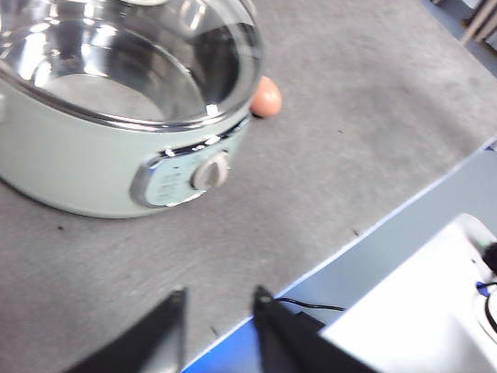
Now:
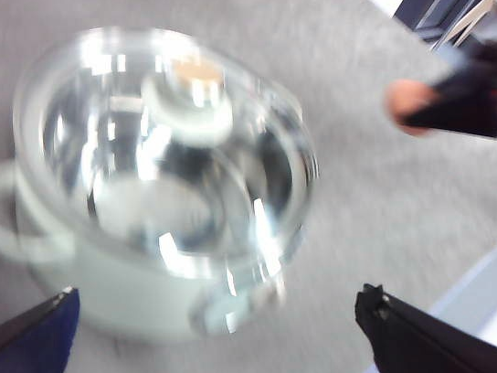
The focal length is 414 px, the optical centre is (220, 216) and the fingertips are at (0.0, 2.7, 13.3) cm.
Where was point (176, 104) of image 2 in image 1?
out of view
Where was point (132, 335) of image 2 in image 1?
[74, 206]
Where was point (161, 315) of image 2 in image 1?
[101, 180]
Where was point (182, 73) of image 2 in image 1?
out of view
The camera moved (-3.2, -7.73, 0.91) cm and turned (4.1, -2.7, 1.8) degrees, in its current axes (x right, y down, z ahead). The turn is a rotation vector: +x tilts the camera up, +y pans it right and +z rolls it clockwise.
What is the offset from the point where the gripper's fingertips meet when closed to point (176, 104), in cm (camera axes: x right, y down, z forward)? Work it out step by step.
Same point in image 1: out of view, so can't triangulate
Depth by eye ~ 28.5 cm
Right of the camera = (x - centre x) * depth / focal length = (176 - 220) * 28.5 / 414 = -3.0 cm
Down from the camera = (y - centre y) * depth / focal length = (104 - 216) * 28.5 / 414 = -7.7 cm
From the fingertips = (right, down, depth) - fingertips = (-3.0, -7.7, 28.5) - (0.0, 2.7, 13.3) = (-3.0, -10.4, 15.2) cm
Is that point where the fingertips would close? no
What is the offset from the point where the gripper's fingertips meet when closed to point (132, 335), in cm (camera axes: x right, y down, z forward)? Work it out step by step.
Same point in image 1: (74, 206)
Lens distortion: small
With the camera's turn undone = (74, 206) rotated by (-4.1, 2.7, -1.8) degrees = (96, 240)
Parallax in y = 240 - 335 = -95 px
Pixels from centre = 240 - 216 = 24 px
Depth = (focal length * move down - pixels from centre * move ahead) / parallax = (414 * (-7.73) - 24 * 0.91) / (-95) = (-3200.22 - 21.84) / (-95) = -3222.06 / (-95) = 33.9 cm
Right of the camera = (x - centre x) * depth / focal length = (132 - 220) * 33.9 / 414 = -7.2 cm
Down from the camera = (y - centre y) * depth / focal length = (335 - 216) * 33.9 / 414 = 9.7 cm
From the fingertips = (right, down, depth) - fingertips = (-7.2, 9.7, 33.9) - (0.0, 2.7, 13.3) = (-7.2, 7.0, 20.6) cm
Is that point where the fingertips would close? no
